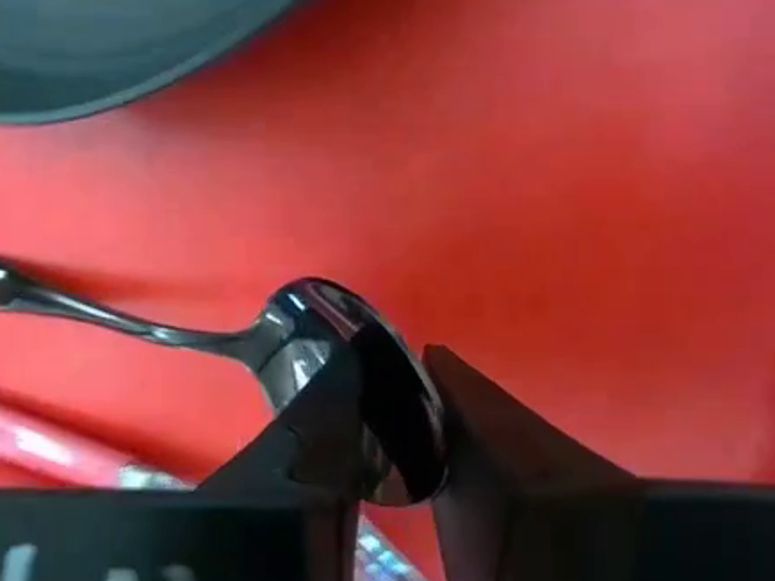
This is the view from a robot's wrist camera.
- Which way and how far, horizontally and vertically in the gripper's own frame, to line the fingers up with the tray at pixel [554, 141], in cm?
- Right by 3.3 cm, then up by 4.1 cm.
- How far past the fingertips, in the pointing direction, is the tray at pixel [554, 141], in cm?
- 1.6 cm.
